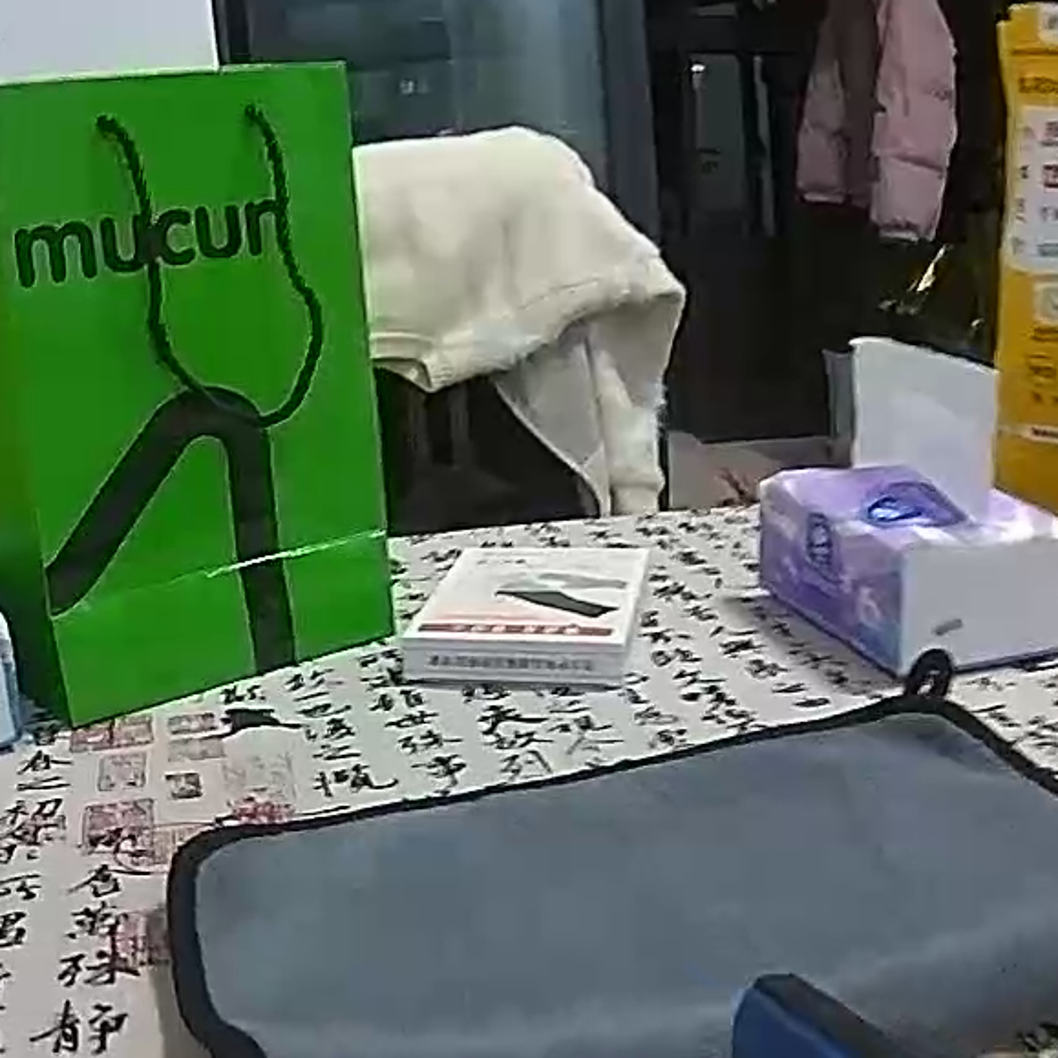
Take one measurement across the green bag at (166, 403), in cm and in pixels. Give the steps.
Physical size ~ 26.4 cm
Edges: (135, 77), (194, 692)
Size in the image = sqrt((194 - 135)**2 + (692 - 77)**2) = 618 px
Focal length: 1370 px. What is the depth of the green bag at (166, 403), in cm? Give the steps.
Distance from the camera = focal length * physical size / size in the image = 1370 * 26.4 / 618 = 58.5 cm
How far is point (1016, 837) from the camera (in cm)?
38.4
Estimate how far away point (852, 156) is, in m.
2.807
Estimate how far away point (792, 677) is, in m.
0.559
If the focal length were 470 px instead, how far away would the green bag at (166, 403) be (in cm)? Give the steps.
Distance from the camera = focal length * physical size / size in the image = 470 * 26.4 / 618 = 20.1 cm
